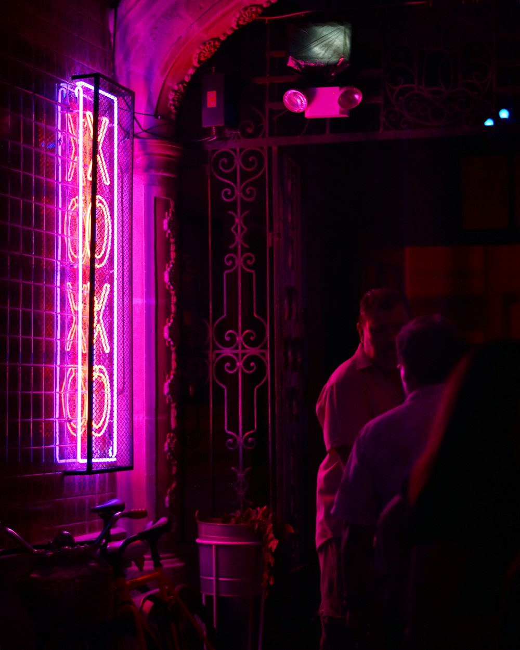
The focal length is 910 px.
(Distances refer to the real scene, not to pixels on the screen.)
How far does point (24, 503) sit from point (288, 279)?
8.67 feet

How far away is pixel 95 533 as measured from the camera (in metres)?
5.96

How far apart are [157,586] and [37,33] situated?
3489mm

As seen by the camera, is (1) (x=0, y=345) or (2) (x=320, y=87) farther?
(2) (x=320, y=87)

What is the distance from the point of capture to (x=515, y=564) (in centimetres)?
242

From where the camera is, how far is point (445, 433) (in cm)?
242

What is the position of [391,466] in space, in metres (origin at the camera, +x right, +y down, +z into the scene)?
(0.45, 0.48, 3.12)

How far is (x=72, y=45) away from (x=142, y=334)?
6.60 ft

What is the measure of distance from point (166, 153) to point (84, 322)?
61.3 inches

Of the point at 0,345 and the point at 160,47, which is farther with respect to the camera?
the point at 160,47

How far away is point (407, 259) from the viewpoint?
35.9 ft

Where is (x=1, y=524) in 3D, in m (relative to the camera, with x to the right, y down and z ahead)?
(-1.26, 0.98, 4.43)

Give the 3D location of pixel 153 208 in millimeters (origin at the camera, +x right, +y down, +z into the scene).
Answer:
(-767, -842, 6547)

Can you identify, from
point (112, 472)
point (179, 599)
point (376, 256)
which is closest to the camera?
point (179, 599)

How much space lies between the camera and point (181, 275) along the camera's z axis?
6781mm

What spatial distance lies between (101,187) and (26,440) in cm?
168

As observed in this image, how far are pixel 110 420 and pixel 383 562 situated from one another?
3.15m

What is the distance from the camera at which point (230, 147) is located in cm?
673

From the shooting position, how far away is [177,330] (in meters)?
6.64

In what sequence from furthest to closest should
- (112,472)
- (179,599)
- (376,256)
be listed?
(376,256)
(112,472)
(179,599)

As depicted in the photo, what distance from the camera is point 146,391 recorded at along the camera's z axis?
646cm

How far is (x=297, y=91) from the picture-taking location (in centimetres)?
631

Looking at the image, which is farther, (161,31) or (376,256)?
(376,256)
